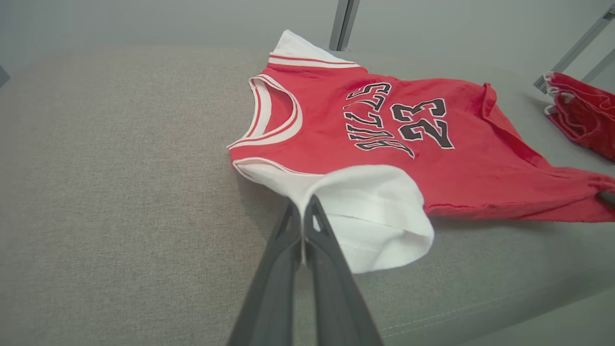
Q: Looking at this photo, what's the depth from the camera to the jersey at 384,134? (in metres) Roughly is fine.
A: It's 0.31 metres away.
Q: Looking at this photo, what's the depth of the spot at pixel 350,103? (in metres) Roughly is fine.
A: It's 0.34 metres away.
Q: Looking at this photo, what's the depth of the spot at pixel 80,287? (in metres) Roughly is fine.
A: It's 0.18 metres away.
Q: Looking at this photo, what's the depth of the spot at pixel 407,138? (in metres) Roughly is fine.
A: It's 0.31 metres away.
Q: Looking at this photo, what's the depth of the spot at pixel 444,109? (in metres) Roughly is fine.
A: It's 0.36 metres away.
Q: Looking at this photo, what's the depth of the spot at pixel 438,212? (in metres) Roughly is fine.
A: It's 0.25 metres away.
